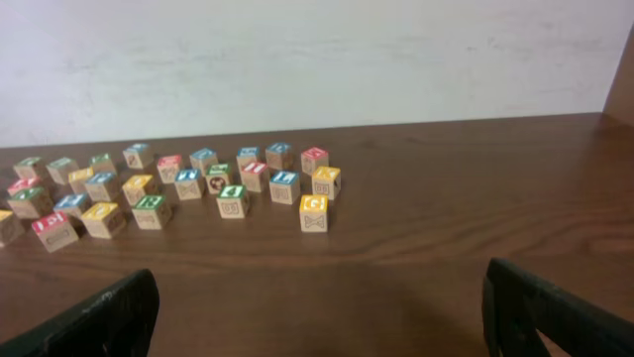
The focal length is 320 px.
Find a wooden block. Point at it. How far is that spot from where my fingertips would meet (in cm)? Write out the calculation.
Where the fingertips would meet: at (313, 295), depth ≈ 9.5 cm
Wooden block: at (53, 228), depth ≈ 35.5 cm
Forward = object depth - fingertip depth = 35.5 - 9.5 = 26.0 cm
Right of the fingertips ≈ -29.0 cm
Down from the fingertips ≈ 2.3 cm
Distance = √(forward² + right² + down²) = √(26.0² + (-29.0)² + 2.3²) = 39.0 cm
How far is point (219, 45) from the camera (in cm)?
54.3
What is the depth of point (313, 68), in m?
0.565
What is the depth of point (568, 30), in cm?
53.5
